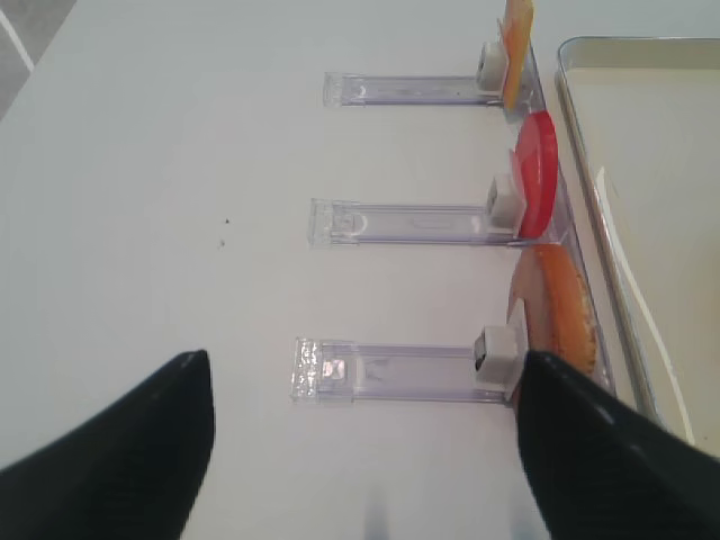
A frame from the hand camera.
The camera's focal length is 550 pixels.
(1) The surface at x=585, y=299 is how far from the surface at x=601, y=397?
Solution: That's roughly 0.166 metres.
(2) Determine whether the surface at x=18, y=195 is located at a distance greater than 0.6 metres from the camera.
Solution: no
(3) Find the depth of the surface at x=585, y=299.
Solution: Somewhere near 0.250 metres.
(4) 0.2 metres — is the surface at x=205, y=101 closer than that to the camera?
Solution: no
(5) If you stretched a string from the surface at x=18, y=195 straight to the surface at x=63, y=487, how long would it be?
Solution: roughly 0.455 metres
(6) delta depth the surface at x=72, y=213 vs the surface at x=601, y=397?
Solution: Around 0.341 metres, I think.
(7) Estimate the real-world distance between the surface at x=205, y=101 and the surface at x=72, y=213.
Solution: 0.152 metres or so.
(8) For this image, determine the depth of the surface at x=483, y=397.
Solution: Estimated at 0.324 metres.
